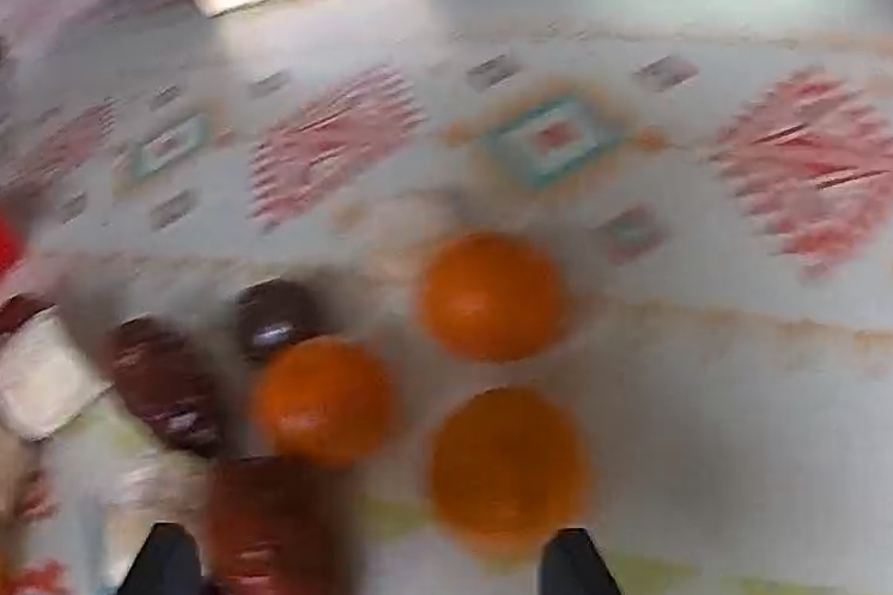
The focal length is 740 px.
What's the range from the camera to the small orange at (326, 400)? Roughly is fine. Spell it out.

One hundred seventy-three millimetres.

Tell me how wide the small orange at (326, 400) is. Roughly is fine. Spell it out.

Thirty-five millimetres.

